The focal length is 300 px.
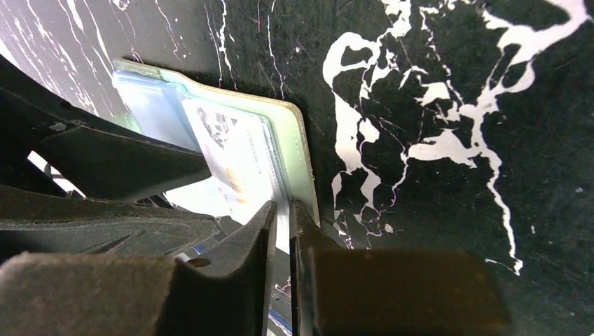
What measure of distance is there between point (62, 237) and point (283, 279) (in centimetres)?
14.9

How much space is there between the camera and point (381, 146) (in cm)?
10.1

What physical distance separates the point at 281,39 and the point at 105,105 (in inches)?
9.69

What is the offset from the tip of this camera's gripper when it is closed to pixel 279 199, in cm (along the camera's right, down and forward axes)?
(-0.1, -0.3, 0.1)

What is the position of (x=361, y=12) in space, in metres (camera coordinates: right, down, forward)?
(0.017, -0.042, 0.080)

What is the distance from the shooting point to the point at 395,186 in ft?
0.350

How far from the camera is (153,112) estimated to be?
0.626 ft

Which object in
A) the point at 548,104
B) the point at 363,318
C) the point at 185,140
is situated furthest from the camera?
the point at 185,140

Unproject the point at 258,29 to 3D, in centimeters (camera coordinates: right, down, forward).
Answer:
(-1.4, -5.0, 10.7)

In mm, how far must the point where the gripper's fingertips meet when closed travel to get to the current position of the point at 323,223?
22

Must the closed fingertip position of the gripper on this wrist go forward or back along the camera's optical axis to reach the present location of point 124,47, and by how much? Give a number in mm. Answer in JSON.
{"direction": "forward", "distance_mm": 37}

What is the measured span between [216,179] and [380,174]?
110mm

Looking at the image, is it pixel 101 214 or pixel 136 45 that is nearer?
pixel 101 214

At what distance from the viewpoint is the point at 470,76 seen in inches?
2.84

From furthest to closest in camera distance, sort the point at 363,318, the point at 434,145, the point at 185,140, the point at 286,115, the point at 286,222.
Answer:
the point at 185,140, the point at 286,222, the point at 286,115, the point at 434,145, the point at 363,318

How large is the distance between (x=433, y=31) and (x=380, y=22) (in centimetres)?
1.4

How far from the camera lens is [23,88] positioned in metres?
0.141

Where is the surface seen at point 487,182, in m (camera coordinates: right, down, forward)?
(0.053, 0.003, 0.084)

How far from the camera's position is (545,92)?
0.211 ft

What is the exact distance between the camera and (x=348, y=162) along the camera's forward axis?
0.378 ft

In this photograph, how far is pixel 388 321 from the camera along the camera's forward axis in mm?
29

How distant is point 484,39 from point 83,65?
0.300 meters

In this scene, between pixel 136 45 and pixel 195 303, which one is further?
pixel 136 45

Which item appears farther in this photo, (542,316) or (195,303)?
(542,316)

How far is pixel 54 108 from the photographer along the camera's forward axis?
5.78 inches

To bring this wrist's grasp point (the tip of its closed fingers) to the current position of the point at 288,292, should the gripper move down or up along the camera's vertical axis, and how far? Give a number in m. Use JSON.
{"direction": "down", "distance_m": 0.078}
